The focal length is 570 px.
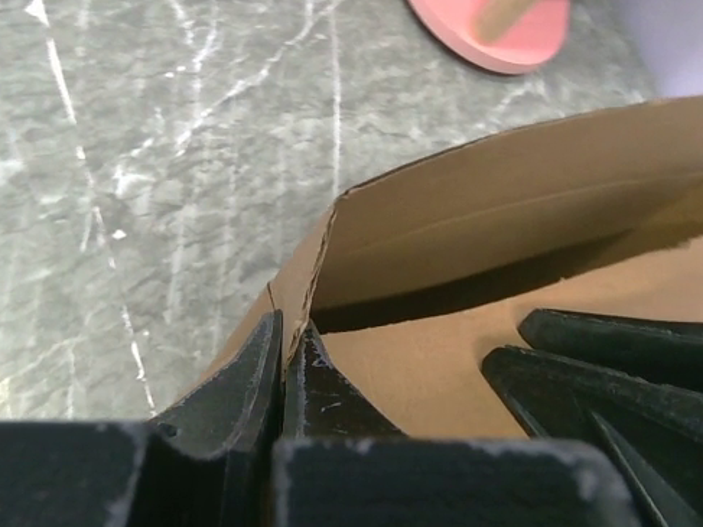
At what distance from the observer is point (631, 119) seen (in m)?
0.20

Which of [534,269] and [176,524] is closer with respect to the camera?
[176,524]

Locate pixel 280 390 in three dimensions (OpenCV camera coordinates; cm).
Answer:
(-1.2, 2.2, 9.6)

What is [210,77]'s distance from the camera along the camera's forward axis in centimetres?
38.8

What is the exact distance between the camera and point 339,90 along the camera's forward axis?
436 millimetres

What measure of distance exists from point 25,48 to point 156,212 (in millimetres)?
132

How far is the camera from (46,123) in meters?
0.33

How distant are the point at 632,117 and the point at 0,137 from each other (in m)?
0.32

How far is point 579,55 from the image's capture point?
593mm

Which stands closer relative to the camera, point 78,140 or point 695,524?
point 695,524

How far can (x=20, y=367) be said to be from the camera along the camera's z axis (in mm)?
282

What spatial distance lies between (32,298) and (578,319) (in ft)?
0.88

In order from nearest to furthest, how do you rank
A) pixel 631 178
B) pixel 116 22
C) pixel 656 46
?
pixel 631 178 < pixel 116 22 < pixel 656 46

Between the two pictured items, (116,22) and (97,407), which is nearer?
(97,407)

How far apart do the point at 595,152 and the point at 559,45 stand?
1.220 feet

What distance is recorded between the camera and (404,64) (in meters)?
0.48

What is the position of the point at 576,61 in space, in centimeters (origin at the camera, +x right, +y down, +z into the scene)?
(22.9, -20.6, 58.6)

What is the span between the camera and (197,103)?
37.7 cm

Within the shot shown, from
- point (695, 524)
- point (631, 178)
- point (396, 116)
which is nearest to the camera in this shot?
point (695, 524)

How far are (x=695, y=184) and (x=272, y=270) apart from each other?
0.24m

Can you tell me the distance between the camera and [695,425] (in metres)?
0.14

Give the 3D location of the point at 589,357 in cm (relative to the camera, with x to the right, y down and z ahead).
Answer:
(7.9, 3.1, 19.2)

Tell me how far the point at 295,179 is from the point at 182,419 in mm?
324
